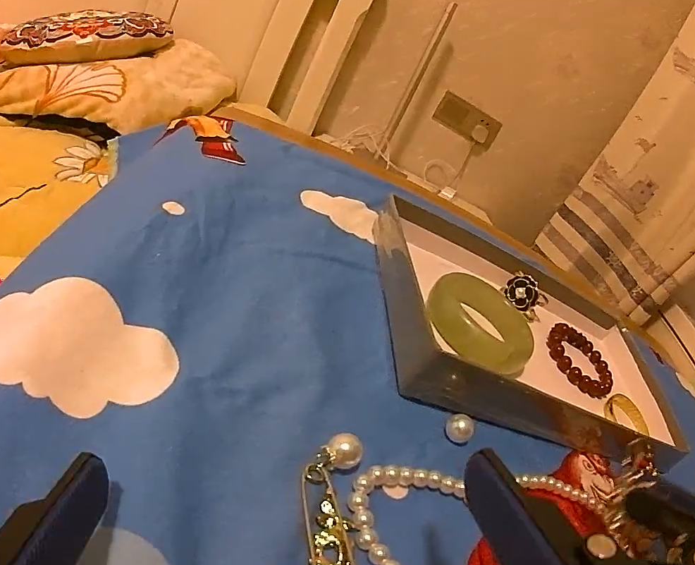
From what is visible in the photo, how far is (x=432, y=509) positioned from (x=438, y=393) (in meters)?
0.058

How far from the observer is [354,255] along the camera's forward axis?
28.5 centimetres

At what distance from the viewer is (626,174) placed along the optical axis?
31.27 inches

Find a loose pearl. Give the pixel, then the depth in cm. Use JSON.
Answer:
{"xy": [459, 429], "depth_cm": 18.9}

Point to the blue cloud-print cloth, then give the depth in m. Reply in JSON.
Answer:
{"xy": [148, 266], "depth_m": 0.183}

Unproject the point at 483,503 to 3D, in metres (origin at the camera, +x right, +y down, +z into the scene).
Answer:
(0.037, 0.055, 0.098)

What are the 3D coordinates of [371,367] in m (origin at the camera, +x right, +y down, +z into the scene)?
(0.012, 0.040, 0.206)

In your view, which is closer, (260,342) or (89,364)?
(89,364)

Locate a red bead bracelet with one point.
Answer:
(579, 360)

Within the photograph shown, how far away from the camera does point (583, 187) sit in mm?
911

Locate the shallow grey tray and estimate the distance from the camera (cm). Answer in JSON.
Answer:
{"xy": [465, 386], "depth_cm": 19.7}

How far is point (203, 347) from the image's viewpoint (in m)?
0.166

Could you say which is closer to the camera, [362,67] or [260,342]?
[260,342]

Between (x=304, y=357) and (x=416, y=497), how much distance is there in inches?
3.04

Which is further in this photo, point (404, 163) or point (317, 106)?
point (404, 163)

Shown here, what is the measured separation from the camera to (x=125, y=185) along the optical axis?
232mm

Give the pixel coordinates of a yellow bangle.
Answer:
(630, 412)

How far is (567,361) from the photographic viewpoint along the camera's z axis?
0.301 m

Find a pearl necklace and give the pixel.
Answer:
[402, 549]

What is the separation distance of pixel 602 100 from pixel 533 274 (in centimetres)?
98.9

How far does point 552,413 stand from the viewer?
21.2 cm

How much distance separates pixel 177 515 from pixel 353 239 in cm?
22.6

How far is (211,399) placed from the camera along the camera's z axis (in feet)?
0.487
